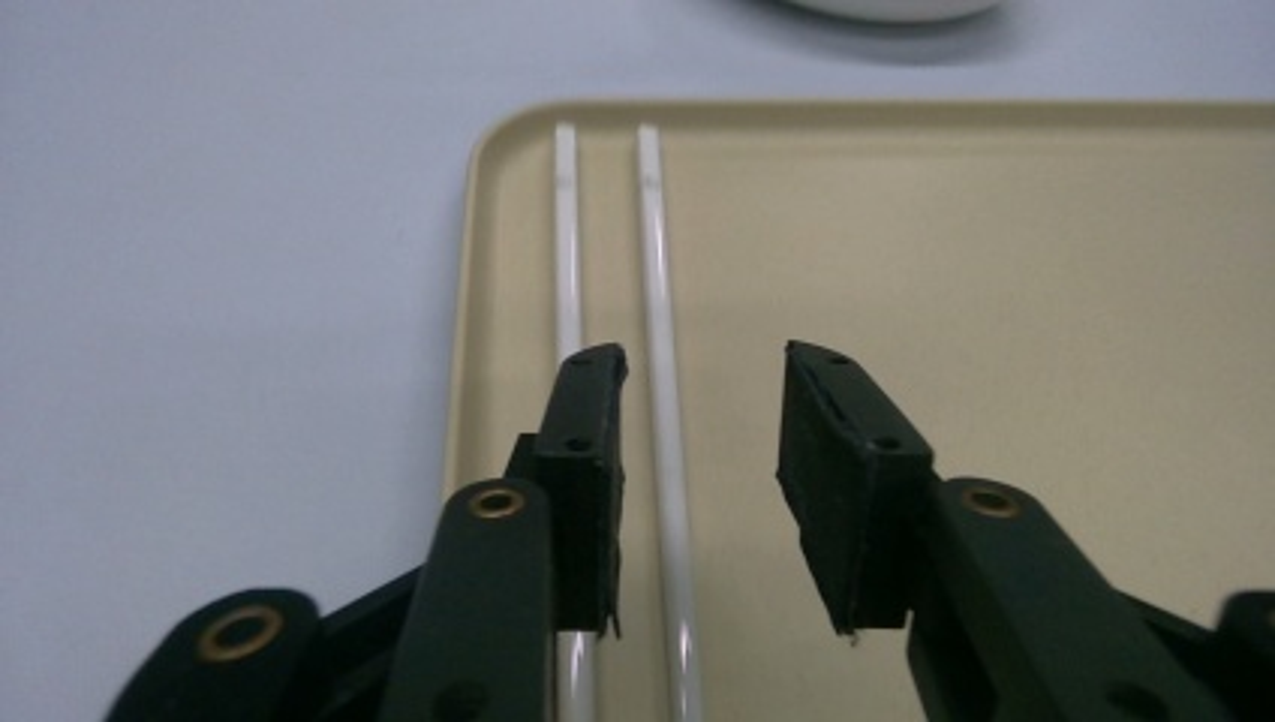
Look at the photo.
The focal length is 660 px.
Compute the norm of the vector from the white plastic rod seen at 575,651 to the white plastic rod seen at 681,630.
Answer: My estimate is 0.021 metres.
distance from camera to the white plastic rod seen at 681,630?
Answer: Its depth is about 0.130 metres.
